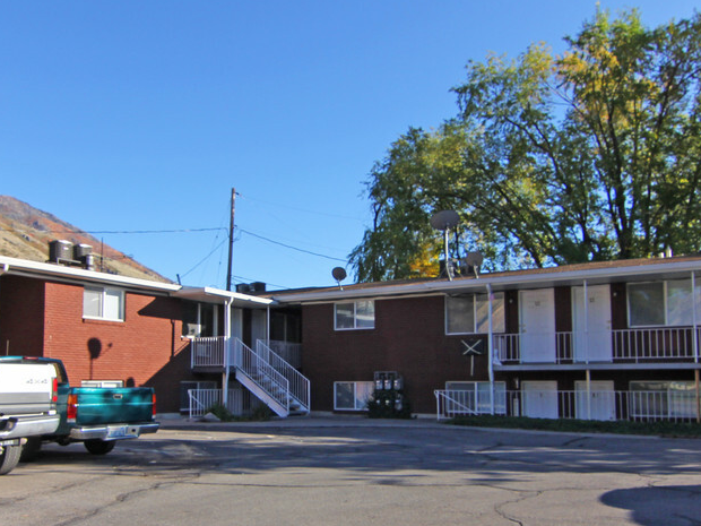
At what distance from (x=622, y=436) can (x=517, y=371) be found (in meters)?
5.55

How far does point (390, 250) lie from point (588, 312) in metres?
17.3

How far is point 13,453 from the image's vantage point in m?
9.90

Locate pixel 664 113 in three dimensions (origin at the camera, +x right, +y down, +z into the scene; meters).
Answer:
(13.63, -6.41, 34.88)

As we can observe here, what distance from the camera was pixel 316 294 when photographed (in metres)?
26.3

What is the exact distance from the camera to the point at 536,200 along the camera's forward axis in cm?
3846

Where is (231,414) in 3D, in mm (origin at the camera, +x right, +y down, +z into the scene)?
(-3794, 4819, 23668)

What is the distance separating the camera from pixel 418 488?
30.3 ft

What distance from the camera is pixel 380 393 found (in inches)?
960

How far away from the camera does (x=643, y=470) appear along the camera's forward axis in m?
11.1

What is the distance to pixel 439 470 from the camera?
11.0 metres

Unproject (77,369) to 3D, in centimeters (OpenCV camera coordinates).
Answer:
(-764, 298, 2071)

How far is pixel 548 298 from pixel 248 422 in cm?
965

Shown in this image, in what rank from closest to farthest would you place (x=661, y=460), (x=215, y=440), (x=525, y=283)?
1. (x=661, y=460)
2. (x=215, y=440)
3. (x=525, y=283)

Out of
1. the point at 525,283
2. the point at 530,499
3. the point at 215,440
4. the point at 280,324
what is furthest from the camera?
the point at 280,324

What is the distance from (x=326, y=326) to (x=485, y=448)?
13.1 meters

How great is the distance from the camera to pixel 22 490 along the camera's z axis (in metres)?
8.79

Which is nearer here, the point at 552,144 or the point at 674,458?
the point at 674,458

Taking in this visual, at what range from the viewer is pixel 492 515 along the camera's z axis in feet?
24.4

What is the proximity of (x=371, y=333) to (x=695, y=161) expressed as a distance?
17808mm

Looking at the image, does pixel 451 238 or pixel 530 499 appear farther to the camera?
pixel 451 238

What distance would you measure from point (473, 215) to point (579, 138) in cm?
603

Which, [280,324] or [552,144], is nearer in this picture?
[280,324]
